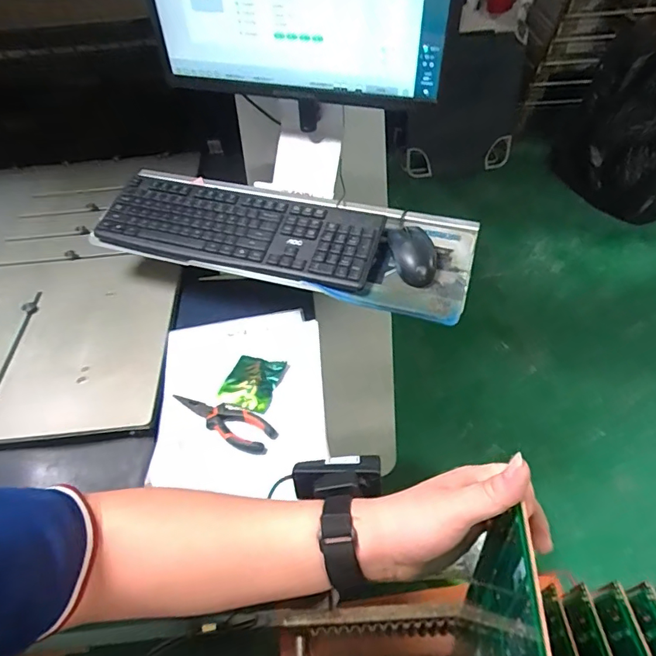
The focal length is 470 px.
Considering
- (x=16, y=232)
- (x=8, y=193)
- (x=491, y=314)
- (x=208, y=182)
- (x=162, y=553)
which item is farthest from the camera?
(x=491, y=314)

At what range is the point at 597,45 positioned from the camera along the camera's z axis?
2185mm

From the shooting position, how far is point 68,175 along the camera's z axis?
1090 millimetres

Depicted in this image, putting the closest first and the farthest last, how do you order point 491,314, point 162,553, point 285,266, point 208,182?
point 162,553 < point 285,266 < point 208,182 < point 491,314

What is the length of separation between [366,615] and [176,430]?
1.095 ft

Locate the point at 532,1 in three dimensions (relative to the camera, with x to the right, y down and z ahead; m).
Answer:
(1.001, -1.595, 2.285)

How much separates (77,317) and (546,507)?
1363 mm

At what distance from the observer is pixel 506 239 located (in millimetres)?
2122

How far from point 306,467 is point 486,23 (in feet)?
8.801

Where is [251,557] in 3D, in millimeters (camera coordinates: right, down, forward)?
(-53, 160, 326)

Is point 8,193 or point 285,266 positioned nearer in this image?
point 285,266

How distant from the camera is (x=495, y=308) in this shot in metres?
1.859

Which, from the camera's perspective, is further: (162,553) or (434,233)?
(434,233)

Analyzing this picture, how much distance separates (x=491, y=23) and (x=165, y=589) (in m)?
2.817

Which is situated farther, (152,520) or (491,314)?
(491,314)

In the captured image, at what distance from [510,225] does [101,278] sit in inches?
72.68

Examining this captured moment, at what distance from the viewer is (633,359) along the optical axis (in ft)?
5.605

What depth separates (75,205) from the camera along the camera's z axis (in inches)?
39.68

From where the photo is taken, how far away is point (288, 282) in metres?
0.673

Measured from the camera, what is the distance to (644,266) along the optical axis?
2.009m

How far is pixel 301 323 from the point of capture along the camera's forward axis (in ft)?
2.458

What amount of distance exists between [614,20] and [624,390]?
1710 millimetres

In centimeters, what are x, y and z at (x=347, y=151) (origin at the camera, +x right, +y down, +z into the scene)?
(3.5, -32.8, 87.1)
